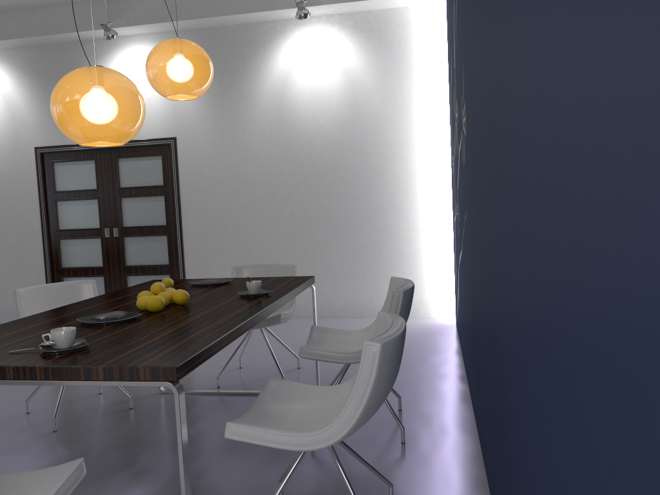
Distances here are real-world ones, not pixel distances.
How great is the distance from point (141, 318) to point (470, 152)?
175 centimetres

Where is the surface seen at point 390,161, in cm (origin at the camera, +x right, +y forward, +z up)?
(63, 596, 90)

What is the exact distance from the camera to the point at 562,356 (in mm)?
935

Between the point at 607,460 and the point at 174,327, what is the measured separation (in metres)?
1.83

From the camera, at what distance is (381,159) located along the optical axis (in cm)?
597

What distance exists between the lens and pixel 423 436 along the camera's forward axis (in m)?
3.01

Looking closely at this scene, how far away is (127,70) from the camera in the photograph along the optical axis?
20.9 ft

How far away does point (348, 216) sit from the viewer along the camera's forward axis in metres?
6.08

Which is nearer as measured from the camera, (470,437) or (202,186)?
(470,437)

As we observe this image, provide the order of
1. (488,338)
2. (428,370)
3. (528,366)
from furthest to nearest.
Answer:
(428,370) → (488,338) → (528,366)

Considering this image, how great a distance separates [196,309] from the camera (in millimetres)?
2649

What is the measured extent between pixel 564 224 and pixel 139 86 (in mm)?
6265

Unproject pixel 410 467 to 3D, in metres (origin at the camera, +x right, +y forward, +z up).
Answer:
(0.38, 2.67, -1.03)

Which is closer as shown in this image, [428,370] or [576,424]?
[576,424]

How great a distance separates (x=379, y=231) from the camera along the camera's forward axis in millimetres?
6037

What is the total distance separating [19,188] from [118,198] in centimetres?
125

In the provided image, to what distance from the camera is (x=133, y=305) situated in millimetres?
2865

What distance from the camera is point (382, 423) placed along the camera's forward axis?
3.22 meters

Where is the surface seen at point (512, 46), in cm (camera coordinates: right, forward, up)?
(43, 136, 48)

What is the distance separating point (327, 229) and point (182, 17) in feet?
8.71

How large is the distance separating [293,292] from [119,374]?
147 cm

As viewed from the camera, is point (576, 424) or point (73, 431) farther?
point (73, 431)

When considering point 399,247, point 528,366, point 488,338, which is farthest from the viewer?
point 399,247
